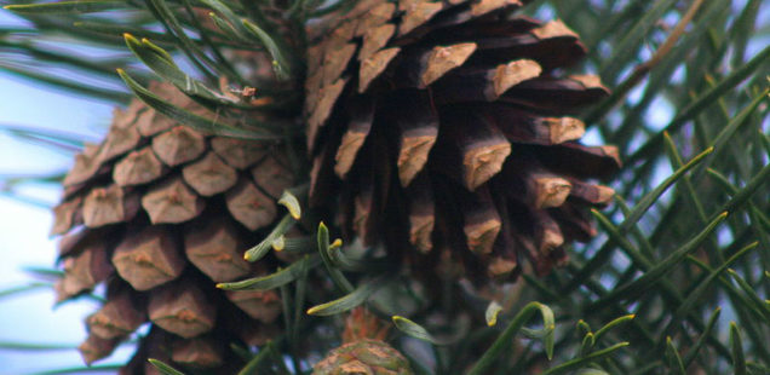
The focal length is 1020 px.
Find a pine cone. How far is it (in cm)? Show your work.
Pixel: (171, 236)
Edge pixels: (164, 84), (173, 362)
Size in pixels = sqrt((173 - 164)^2 + (362 - 84)^2) = 278 px
Actual size ≈ 5.7 cm
Depth = focal length * actual size / size in pixels = 1020 * 5.7 / 278 = 20.9 cm
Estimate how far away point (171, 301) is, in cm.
20.3
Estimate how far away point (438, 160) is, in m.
0.198
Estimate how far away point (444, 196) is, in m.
0.201
